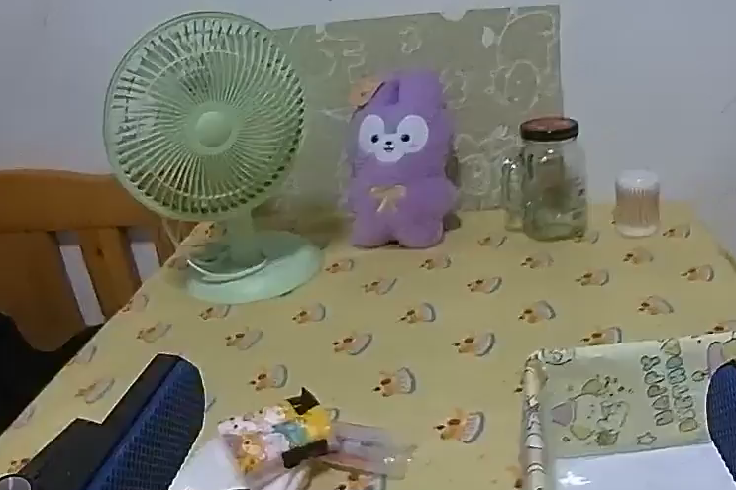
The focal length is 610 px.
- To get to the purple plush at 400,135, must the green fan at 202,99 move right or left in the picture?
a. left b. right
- b.
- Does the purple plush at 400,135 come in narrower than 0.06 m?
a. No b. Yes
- a.
